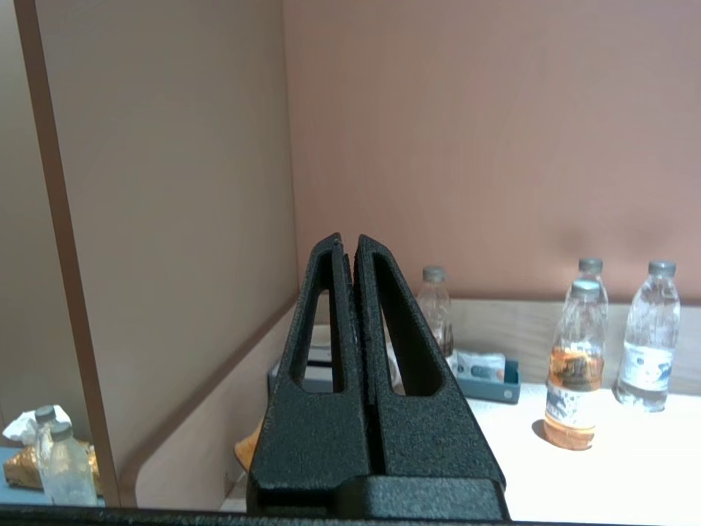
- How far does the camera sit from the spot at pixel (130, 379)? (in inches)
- 16.5 inches
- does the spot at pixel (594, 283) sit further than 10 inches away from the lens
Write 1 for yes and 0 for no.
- 1
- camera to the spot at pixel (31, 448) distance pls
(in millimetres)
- 910 millimetres
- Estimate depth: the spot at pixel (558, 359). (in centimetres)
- 66.4 centimetres
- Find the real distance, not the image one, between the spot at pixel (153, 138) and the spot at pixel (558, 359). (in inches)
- 22.7 inches
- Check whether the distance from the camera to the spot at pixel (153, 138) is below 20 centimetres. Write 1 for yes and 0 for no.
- 0
